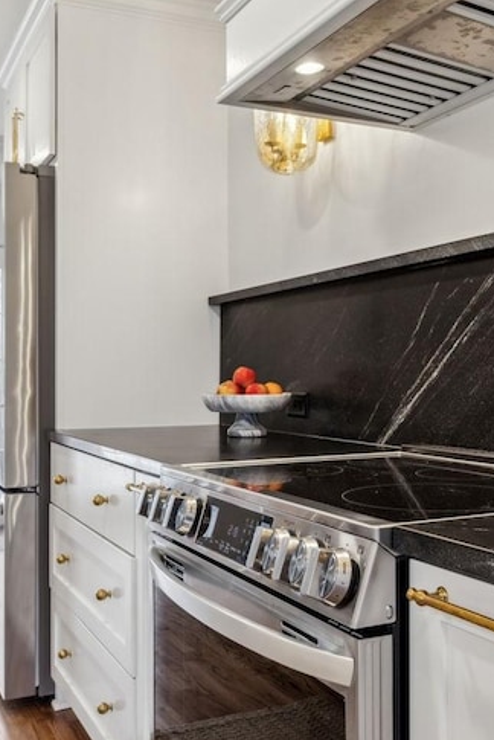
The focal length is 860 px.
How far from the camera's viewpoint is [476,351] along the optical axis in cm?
187

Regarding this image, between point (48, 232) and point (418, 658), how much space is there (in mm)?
2311

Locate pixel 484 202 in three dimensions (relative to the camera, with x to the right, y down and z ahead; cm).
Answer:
(52, -37, 187)

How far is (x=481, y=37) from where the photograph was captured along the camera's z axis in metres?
1.57

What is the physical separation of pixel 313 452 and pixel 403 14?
3.27 feet

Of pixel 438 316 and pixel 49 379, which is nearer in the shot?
pixel 438 316

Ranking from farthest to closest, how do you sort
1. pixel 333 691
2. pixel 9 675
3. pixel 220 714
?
pixel 9 675 → pixel 220 714 → pixel 333 691

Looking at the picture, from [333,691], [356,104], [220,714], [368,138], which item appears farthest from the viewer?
[368,138]

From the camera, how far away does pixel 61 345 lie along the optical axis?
2.97m

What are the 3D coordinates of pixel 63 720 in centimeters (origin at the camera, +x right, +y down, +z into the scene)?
(-59, 112, 278)

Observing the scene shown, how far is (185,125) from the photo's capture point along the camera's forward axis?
318 centimetres

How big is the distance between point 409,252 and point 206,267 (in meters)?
1.25

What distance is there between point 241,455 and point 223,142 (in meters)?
1.62

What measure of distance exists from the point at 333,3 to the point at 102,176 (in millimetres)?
1701

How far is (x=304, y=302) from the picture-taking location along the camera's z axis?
2.65 meters

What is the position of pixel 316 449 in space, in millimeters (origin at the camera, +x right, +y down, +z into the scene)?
(173, 197, 2133)

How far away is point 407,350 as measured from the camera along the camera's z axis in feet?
6.94

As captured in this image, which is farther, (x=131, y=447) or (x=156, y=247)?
(x=156, y=247)

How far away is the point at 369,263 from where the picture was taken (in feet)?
7.31

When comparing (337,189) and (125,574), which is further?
(337,189)

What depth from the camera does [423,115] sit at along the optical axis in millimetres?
2016

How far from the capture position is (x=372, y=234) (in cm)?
230

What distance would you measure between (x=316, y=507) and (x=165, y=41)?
2419mm
